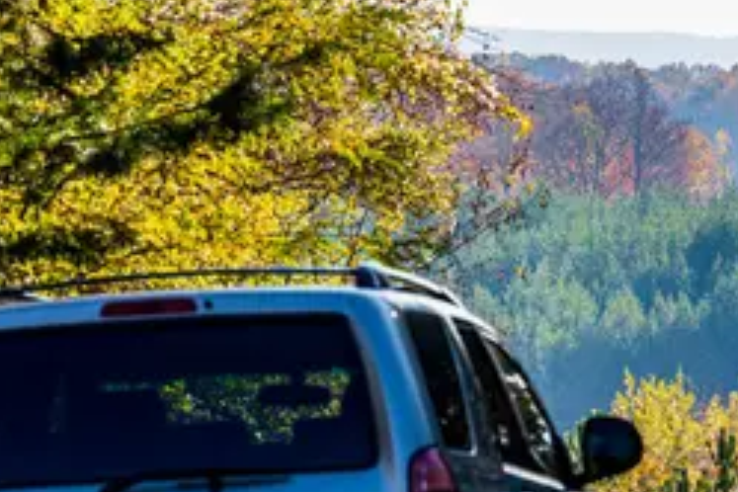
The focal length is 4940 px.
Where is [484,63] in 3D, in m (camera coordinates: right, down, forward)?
(1.26, -2.00, 54.07)

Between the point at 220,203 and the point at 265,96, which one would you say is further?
the point at 220,203

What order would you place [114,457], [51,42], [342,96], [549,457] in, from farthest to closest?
[342,96]
[51,42]
[549,457]
[114,457]

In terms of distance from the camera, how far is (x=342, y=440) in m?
13.0

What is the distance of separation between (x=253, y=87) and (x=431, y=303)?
16903mm

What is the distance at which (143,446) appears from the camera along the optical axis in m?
13.1

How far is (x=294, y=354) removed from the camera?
13.5 meters

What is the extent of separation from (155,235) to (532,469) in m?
20.8

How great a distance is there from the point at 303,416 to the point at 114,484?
2.30 ft

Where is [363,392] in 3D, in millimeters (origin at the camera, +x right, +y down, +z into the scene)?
(-16, 388, 13076)

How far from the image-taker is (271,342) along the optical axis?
13.5m

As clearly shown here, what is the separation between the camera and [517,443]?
16245 mm

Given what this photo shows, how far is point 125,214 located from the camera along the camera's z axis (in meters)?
37.2

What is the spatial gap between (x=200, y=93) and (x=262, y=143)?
1.85 meters

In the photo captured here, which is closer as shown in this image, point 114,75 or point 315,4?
point 114,75

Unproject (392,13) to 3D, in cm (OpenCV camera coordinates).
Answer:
(22, -212, 4494)

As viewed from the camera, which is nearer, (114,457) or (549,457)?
(114,457)

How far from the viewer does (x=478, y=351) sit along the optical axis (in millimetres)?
16232

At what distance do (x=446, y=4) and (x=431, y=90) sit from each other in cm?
103

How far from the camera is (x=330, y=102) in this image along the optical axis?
45.6 m

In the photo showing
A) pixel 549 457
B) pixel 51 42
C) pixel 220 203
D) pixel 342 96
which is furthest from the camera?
pixel 342 96

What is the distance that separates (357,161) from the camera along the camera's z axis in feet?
155

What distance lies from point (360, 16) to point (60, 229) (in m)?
15.5
